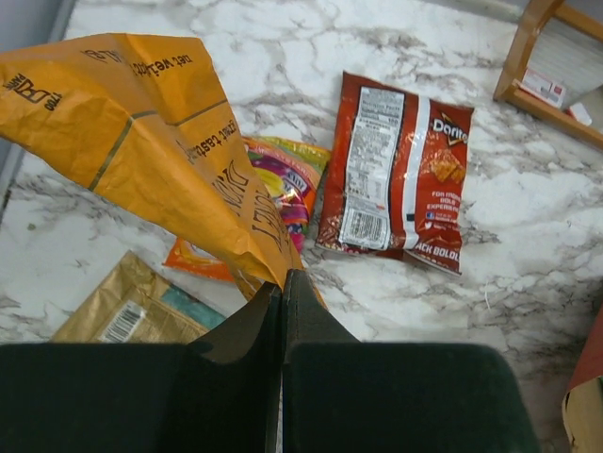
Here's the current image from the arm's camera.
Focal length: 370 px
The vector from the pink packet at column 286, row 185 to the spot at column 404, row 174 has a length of 0.139 meters.
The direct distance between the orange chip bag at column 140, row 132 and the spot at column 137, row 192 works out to 0.018 meters.
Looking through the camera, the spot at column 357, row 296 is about 0.406 meters away.
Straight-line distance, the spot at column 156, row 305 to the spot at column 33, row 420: 0.354 meters.
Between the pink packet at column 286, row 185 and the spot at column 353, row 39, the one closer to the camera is the pink packet at column 286, row 185.
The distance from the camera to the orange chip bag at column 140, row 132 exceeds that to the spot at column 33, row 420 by 0.078 meters.
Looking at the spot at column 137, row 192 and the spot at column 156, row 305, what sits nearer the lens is the spot at column 137, row 192.
